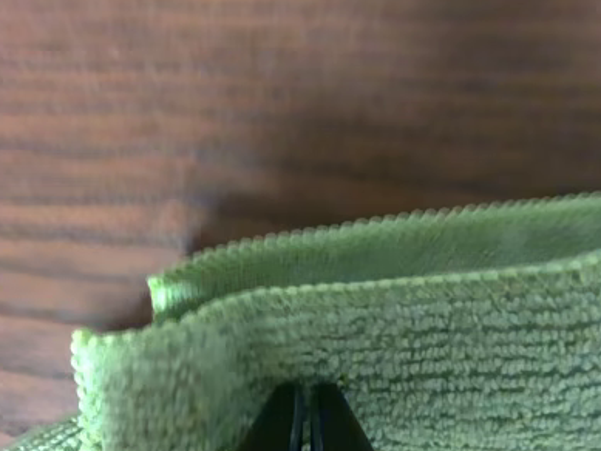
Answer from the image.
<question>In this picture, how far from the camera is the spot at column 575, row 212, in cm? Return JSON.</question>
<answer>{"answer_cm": 10.7}</answer>
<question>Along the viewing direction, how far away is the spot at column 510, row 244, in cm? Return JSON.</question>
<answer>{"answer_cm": 10.8}</answer>
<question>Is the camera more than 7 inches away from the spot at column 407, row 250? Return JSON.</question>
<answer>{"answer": false}</answer>
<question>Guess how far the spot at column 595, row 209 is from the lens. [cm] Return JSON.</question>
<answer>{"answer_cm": 10.6}</answer>
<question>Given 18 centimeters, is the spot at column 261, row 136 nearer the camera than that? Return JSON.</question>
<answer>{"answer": true}</answer>
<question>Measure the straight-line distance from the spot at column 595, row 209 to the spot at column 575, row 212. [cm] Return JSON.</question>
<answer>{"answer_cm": 0.4}</answer>
